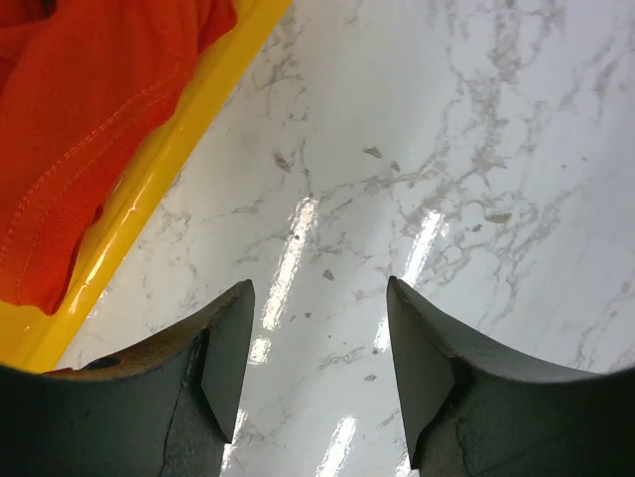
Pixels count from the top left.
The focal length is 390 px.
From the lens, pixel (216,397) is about 4 inches away.
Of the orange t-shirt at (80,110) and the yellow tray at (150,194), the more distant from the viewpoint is the yellow tray.
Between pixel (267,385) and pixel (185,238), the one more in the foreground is pixel (185,238).
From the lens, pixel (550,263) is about 14 inches away.
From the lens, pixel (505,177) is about 12 inches away.
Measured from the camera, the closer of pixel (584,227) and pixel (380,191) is pixel (380,191).
